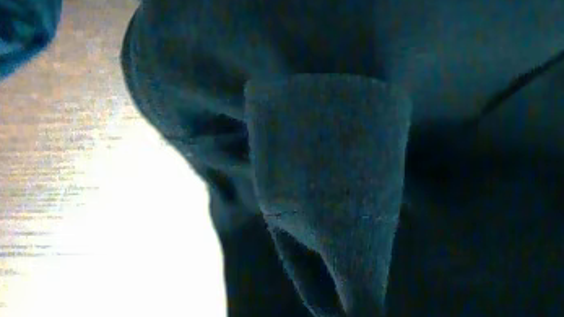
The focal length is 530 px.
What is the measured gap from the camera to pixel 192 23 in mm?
149

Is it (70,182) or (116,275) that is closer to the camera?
(70,182)

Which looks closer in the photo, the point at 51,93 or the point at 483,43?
the point at 483,43

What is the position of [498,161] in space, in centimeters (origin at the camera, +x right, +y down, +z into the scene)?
(6.7, 0.1, 15.6)

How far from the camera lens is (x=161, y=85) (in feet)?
0.52

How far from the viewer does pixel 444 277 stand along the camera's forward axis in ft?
0.53

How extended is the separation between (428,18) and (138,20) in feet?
0.26

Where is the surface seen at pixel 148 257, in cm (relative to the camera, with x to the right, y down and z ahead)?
(-5.1, 3.9, 22.0)

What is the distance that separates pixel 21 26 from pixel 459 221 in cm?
13.2

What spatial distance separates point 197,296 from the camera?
0.23 m

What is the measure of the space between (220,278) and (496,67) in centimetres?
13.5

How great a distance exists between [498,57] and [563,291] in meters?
0.08

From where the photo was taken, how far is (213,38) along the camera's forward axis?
150 mm

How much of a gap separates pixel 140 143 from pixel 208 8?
0.204 ft

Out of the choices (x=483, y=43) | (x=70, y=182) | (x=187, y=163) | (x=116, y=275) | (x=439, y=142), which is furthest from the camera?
(x=116, y=275)

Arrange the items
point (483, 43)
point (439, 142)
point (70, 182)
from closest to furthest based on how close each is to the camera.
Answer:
1. point (483, 43)
2. point (439, 142)
3. point (70, 182)

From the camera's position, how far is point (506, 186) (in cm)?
15.7

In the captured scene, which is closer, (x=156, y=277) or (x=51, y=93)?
(x=51, y=93)

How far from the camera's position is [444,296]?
16.2cm

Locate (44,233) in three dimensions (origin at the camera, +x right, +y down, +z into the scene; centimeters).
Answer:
(-9.2, 2.9, 22.6)

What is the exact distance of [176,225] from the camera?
0.679 feet

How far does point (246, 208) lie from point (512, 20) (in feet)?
0.34

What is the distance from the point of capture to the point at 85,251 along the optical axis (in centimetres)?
22.7
